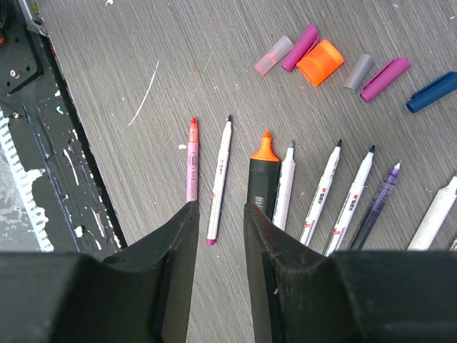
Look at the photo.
What's the sideways correction so the jaws line up with the white pen at (355, 189)?
=> It comes to 11.7 centimetres right.
What's the sideways correction so the jaws line up with the blue cap at (443, 85)?
=> It comes to 17.3 centimetres right.
What's the sideways correction so the jaws line up with the pink pen at (193, 146)?
=> It comes to 3.0 centimetres left.
After going 29 centimetres forward, am I still short of the pink pen at (193, 146)?
=> No
